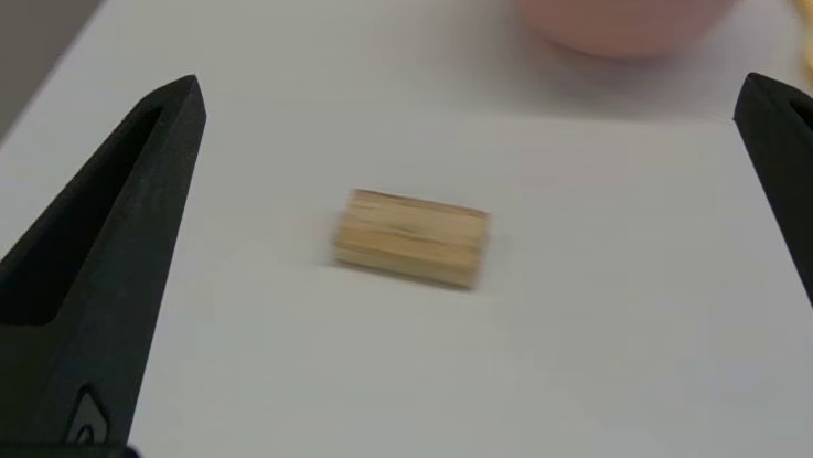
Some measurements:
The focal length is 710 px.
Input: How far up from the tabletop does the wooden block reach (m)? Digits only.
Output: 0.016
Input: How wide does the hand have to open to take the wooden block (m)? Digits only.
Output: 0.032
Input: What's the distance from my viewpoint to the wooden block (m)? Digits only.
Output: 0.293
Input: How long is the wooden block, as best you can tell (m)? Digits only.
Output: 0.060
